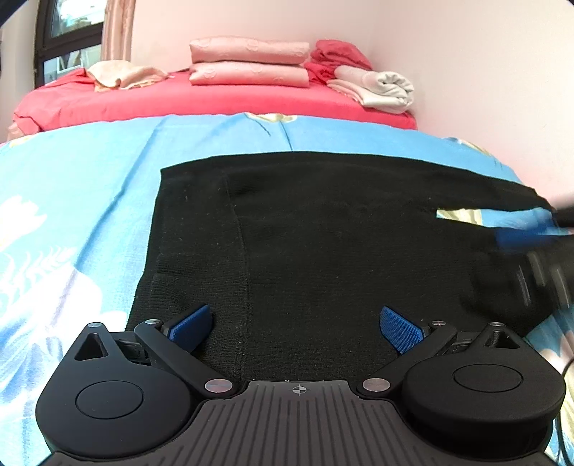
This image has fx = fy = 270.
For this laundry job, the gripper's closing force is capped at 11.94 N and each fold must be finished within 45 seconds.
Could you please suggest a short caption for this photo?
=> Black garment laid out on a bed
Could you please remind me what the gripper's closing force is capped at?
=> The gripper's closing force is capped at 11.94 N.
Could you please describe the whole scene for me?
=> A black garment is spread out on a blue and white sheet, with the dark gripper in front of it. Behind it is a red-covered surface holding folded pink fabric and some bundled cloths. A pale wall is at the back, and part of a window shows at the upper left.
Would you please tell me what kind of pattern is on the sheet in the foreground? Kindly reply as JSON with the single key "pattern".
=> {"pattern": "floral"}
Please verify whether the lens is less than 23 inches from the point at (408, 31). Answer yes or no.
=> No
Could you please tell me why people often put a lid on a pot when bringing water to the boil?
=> A lid keeps heat and steam in, so the water boils sooner.
